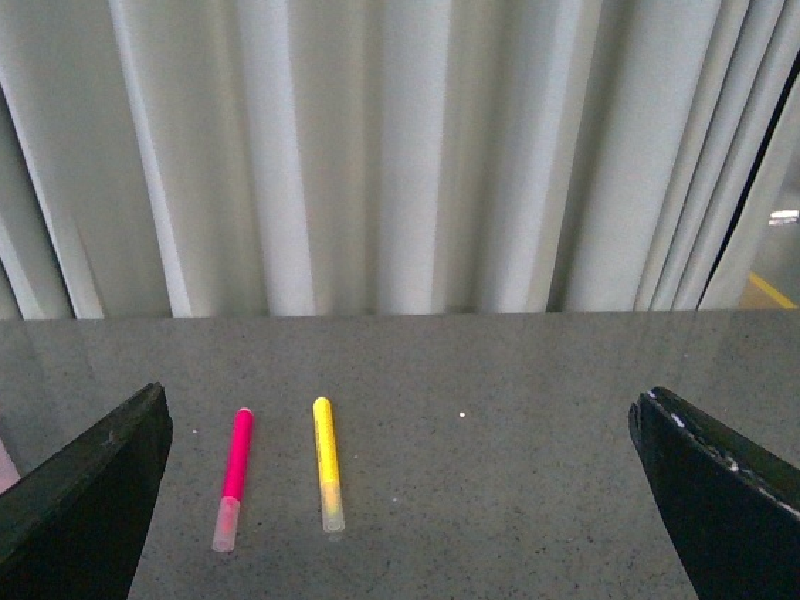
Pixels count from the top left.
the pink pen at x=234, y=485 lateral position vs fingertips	left: 10 centimetres
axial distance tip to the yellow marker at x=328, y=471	23 centimetres
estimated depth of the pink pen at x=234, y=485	44 centimetres
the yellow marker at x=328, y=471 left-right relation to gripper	left
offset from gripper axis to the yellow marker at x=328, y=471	left: 2 centimetres, down: 29 centimetres
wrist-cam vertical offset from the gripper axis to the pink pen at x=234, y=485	down: 29 centimetres
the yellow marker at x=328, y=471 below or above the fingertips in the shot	below
